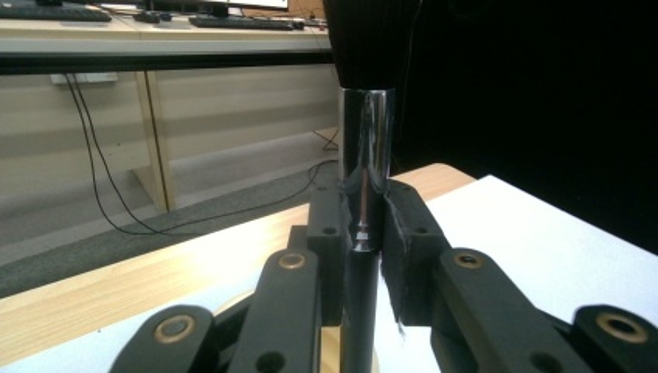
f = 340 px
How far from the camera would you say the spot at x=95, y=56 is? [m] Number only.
0.735
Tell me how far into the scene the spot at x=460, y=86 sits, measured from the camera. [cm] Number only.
123.1
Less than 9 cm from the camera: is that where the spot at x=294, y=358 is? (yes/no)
Yes.
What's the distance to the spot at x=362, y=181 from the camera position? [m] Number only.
0.089
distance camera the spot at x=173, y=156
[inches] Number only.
54.1
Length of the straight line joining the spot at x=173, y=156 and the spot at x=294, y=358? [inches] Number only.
58.1
